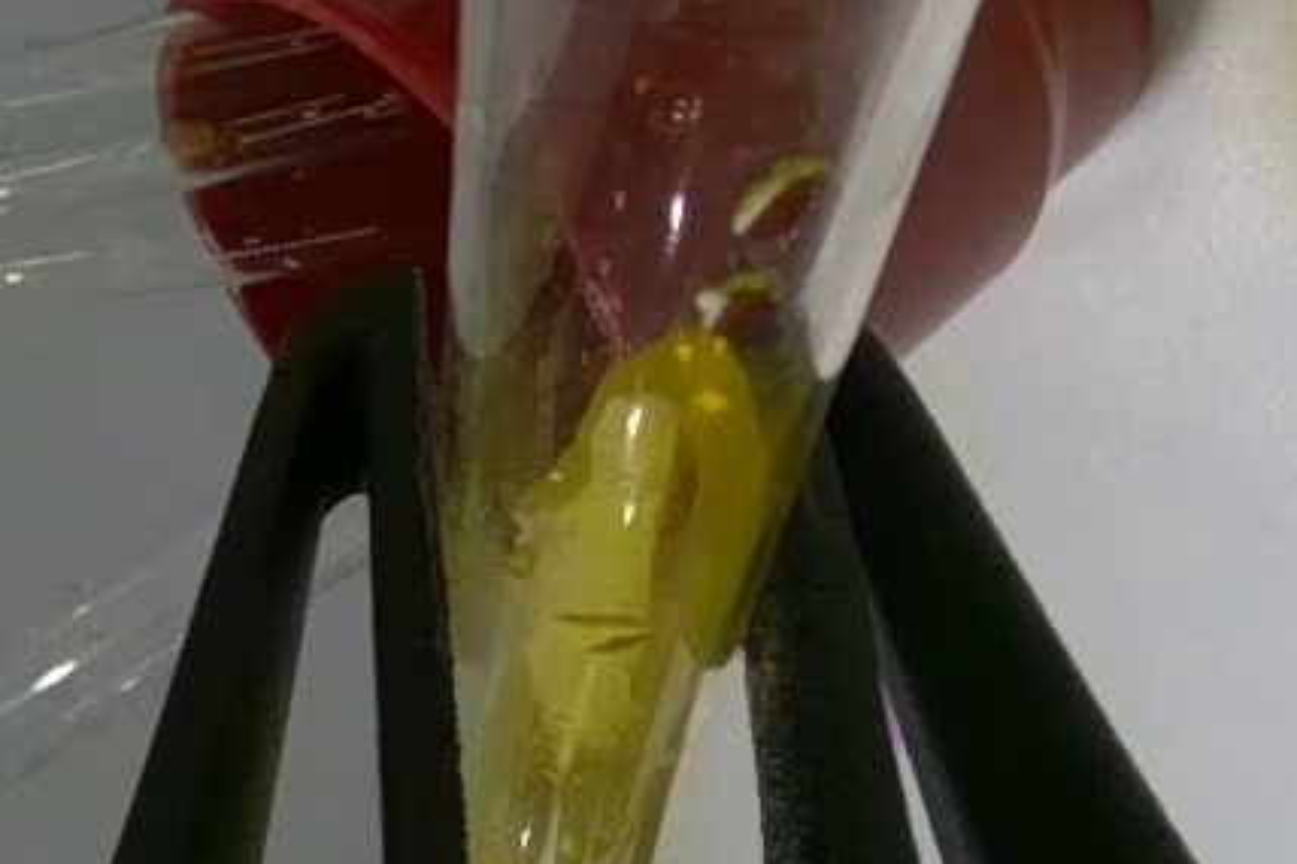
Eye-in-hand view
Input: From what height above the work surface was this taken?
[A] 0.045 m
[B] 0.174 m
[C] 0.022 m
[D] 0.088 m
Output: B
